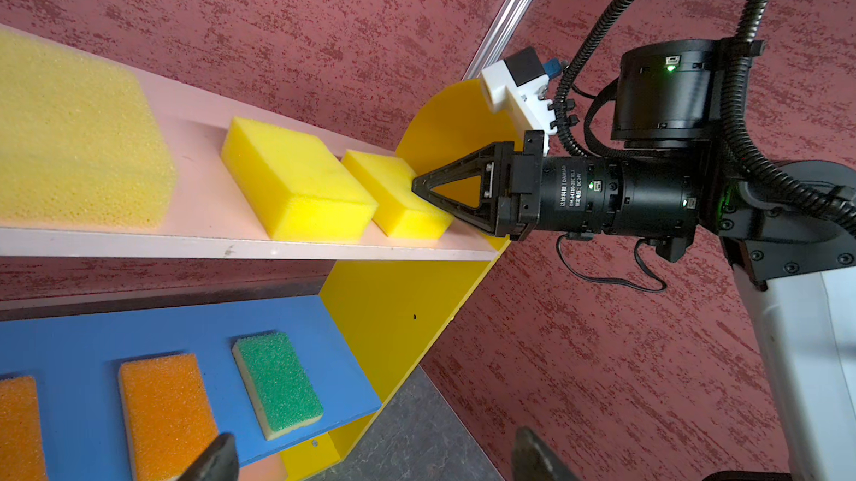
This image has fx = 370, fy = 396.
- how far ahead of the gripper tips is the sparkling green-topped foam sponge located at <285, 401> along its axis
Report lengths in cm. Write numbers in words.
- Twenty-four centimetres
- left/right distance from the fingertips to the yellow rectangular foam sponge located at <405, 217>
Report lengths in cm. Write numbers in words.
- Three centimetres to the right
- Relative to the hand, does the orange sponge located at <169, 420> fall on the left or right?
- Left
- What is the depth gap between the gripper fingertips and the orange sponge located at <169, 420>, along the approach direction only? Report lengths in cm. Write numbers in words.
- Eighteen centimetres
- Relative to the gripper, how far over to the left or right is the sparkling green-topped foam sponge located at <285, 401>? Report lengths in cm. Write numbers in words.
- Ten centimetres to the left
